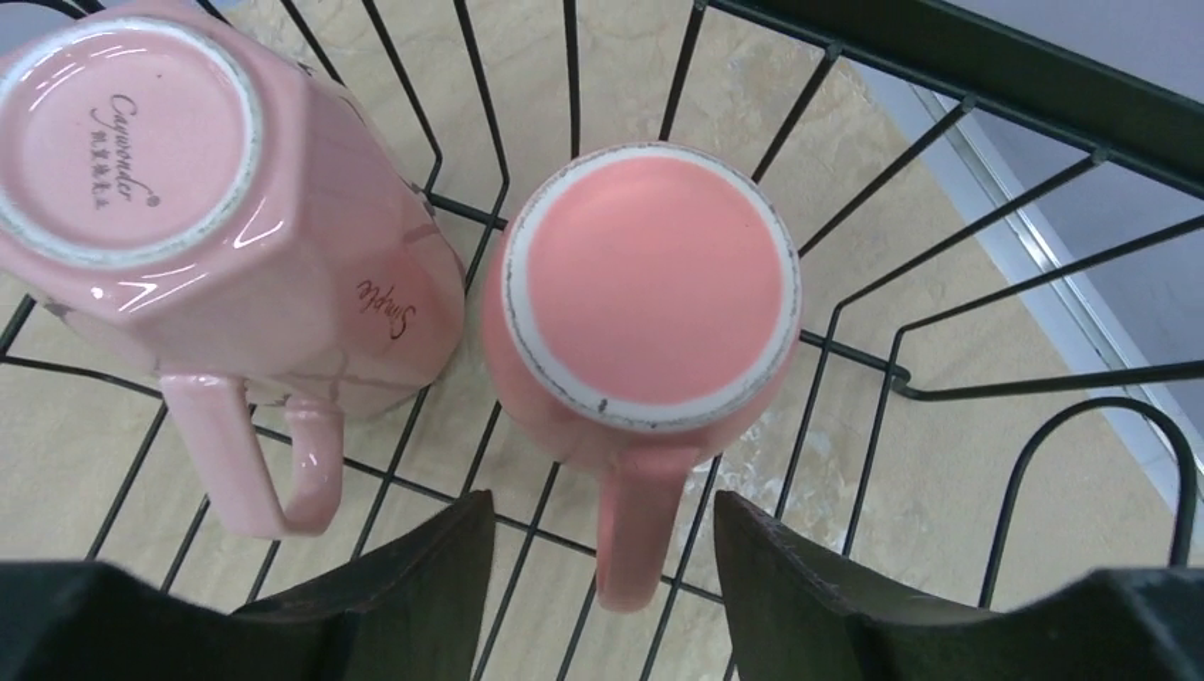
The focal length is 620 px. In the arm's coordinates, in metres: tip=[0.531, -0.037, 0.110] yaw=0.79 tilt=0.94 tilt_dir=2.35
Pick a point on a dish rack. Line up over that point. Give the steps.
Dish rack: pixel (913, 39)
Going straight down, the gripper lands at: (603, 500)
Offset right in the picture: about 0.054 m
Offset up in the picture: about 0.082 m
Picture right, in the arm's axes = (cos(yaw), sin(yaw)) = (cos(0.79), sin(0.79)) = (0.704, 0.710)
Picture up, in the arm's axes = (-sin(yaw), cos(yaw)) = (-0.710, 0.704)
Move = offset right * picture right + offset up * picture up = 0.054 * (0.704, 0.710) + 0.082 * (-0.710, 0.704) = (-0.020, 0.096) m
Goal = tip + move = (0.531, -0.037) + (-0.020, 0.096) = (0.511, 0.059) m
Length of the move = sqrt((-0.020)^2 + 0.096^2) = 0.098 m
Lined up before the move (within 0.02 m)? 0.098 >= 0.02, so no
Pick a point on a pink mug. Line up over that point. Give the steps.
Pink mug: pixel (641, 312)
Going straight down, the gripper lands at: (603, 500)
Offset right in the picture: about 0.005 m
Offset up in the picture: about 0.035 m
Picture right, in the arm's axes = (cos(yaw), sin(yaw)) = (cos(0.79), sin(0.79)) = (0.704, 0.710)
Picture up, in the arm's axes = (-sin(yaw), cos(yaw)) = (-0.710, 0.704)
Move = offset right * picture right + offset up * picture up = 0.005 * (0.704, 0.710) + 0.035 * (-0.710, 0.704) = (-0.021, 0.028) m
Goal = tip + move = (0.531, -0.037) + (-0.021, 0.028) = (0.510, -0.009) m
Length of the move = sqrt((-0.021)^2 + 0.028^2) = 0.035 m
Lined up before the move (within 0.02 m)? 0.035 >= 0.02, so no
